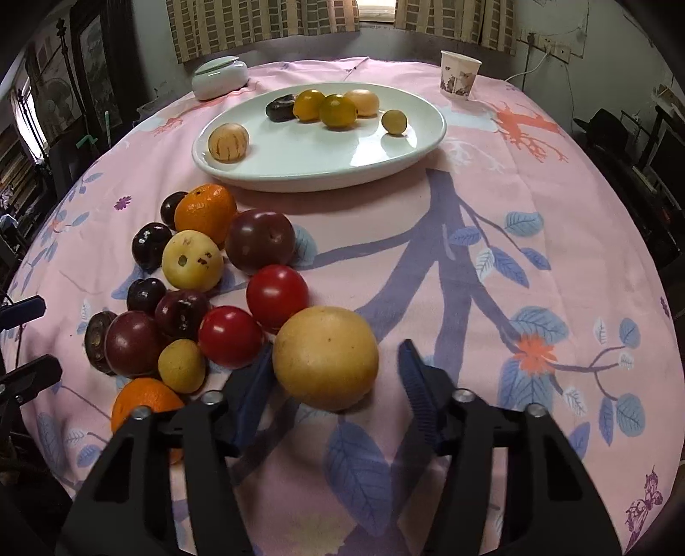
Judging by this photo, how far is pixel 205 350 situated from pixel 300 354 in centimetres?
4.9

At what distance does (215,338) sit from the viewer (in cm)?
10.6

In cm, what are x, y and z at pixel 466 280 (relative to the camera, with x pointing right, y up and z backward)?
(7.7, -0.1, -14.5)

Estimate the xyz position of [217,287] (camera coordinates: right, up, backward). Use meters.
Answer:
(-0.076, -0.005, -0.151)

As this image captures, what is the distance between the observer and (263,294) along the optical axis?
0.392 feet

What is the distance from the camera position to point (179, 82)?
975 mm

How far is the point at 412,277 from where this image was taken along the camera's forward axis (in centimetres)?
14.9

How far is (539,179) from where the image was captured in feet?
0.645

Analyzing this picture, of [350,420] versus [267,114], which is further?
[267,114]

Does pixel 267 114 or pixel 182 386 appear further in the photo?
pixel 267 114

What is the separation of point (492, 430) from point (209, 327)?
0.381 ft

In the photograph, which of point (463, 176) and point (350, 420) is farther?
point (463, 176)

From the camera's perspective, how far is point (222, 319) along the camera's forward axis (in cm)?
10.9

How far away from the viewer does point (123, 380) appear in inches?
4.47

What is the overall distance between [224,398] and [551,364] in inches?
6.17

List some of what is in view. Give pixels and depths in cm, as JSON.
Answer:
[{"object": "big yellow fruit", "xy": [326, 358], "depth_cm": 9.5}]

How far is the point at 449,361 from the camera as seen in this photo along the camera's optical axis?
4.64 inches

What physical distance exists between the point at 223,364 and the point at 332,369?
5.4 centimetres
